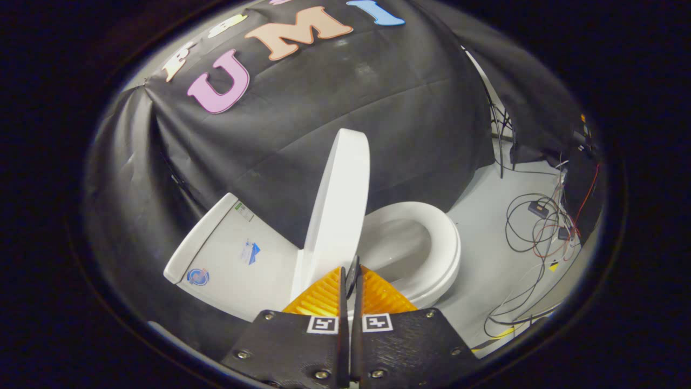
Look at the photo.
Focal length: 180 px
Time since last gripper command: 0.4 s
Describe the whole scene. A fisheye view looks past a gripper with orange fingers toward a white toilet whose lid is raised. Black fabric hangs behind it with colorful cut-out letters, including U, M and I. On the right, tangled cables lie on a pale grey floor.
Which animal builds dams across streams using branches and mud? The beaver
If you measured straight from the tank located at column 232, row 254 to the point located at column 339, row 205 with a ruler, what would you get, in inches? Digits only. 14.7
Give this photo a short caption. Gripper facing a white toilet
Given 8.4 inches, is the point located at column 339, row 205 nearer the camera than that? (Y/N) Y
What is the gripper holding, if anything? Nothing that can be seen
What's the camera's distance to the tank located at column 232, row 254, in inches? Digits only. 13.5
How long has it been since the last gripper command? It has been 0.4 s since the last gripper command.
